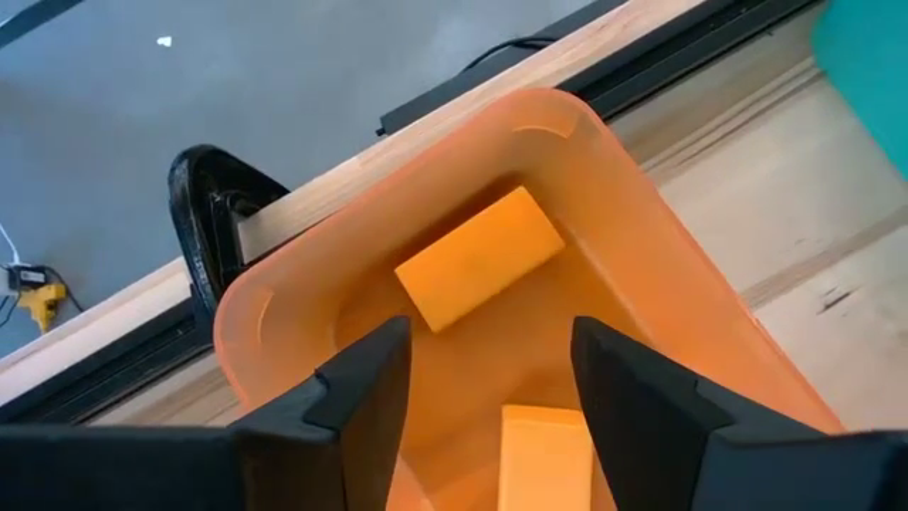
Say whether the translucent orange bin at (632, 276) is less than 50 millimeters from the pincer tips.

nope

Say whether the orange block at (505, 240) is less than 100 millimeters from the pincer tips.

yep

